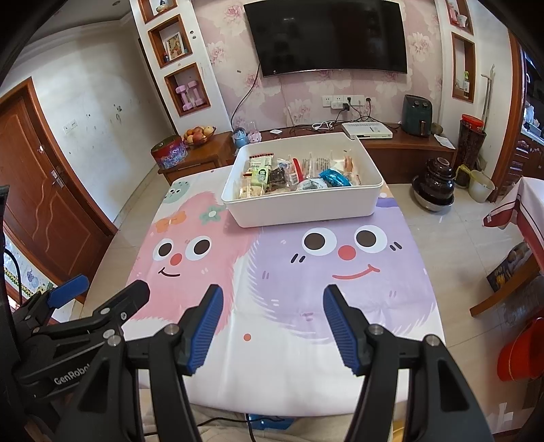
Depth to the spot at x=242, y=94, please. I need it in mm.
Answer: roughly 1325 mm
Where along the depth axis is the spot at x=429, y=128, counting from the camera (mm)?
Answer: roughly 1064 mm
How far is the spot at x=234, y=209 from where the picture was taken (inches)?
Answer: roughly 15.8 in
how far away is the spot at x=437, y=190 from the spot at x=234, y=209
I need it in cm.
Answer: roughly 135.2 cm
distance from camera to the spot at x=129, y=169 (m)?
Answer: roughly 2.032 m
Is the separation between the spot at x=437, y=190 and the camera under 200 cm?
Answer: yes
